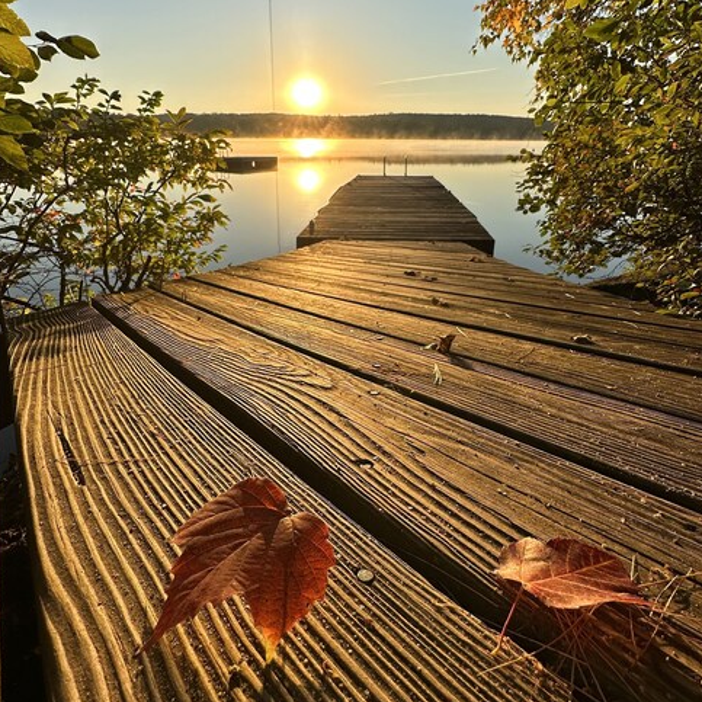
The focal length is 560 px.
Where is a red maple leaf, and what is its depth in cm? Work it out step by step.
Position in the image: (249, 561)
Endpoints: (141, 647), (327, 531)
Size in the image = √((327 - 141)² + (647 - 531)²) = 219 px
Physical size ≈ 6.5 cm
Depth = focal length · physical size / size in the image = 560 · 6.5 / 219 = 16.6 cm
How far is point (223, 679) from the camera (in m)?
0.153
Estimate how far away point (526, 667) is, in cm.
15.6
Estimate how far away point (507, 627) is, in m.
0.162
